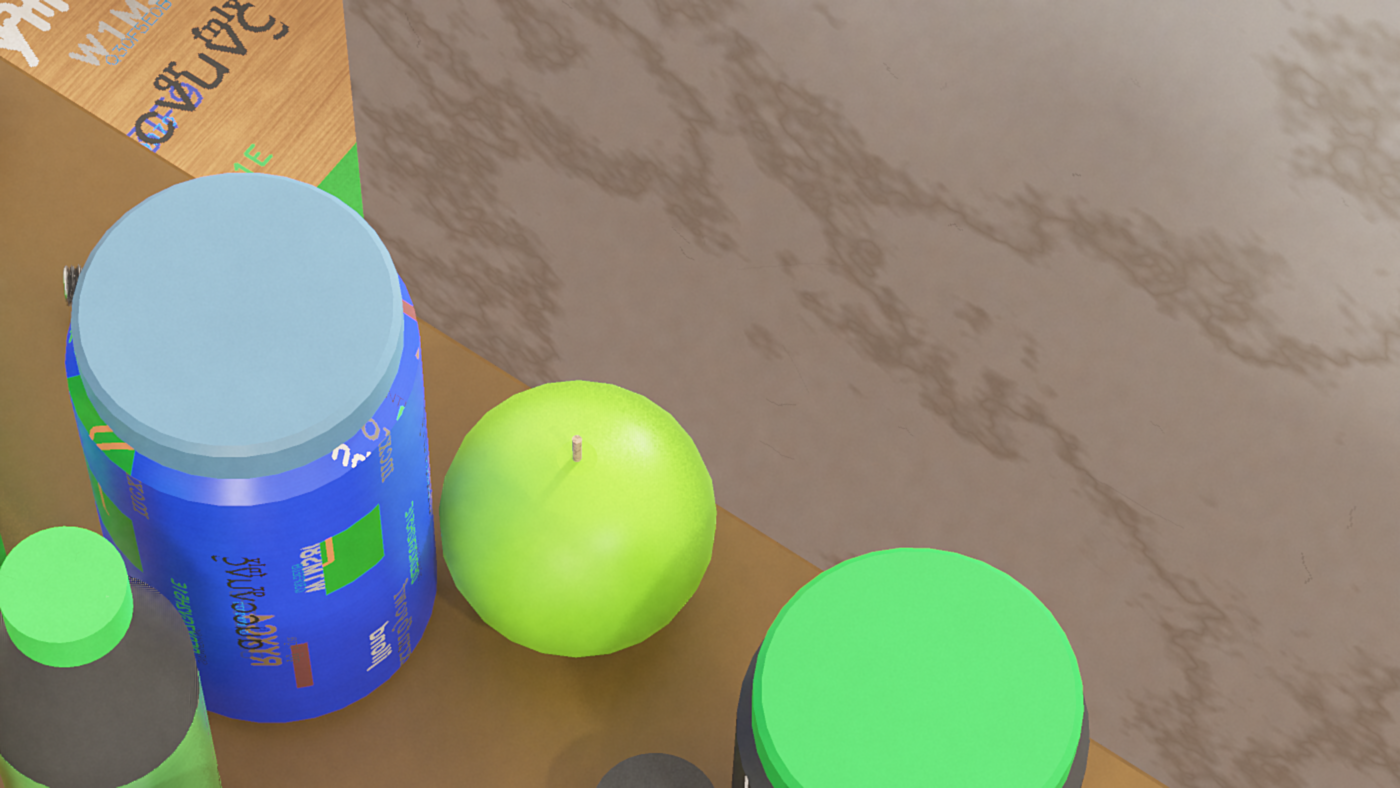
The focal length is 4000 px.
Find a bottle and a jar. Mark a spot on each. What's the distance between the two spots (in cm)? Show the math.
Bottle: at (95, 674), depth ~ 93.6 cm
Jar: at (260, 437), depth ~ 94.1 cm
Gap in the image plane ~ 6.7 cm
Depth gap = 94.1 - 93.6 = 0.5 cm
Distance = sqrt(gap in the image plane**2 + depth gap**2) = sqrt(6.7**2 + 0.5**2) = 6.7 cm
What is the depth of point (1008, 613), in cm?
97.5
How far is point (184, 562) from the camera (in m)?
0.987
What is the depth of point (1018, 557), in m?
1.565
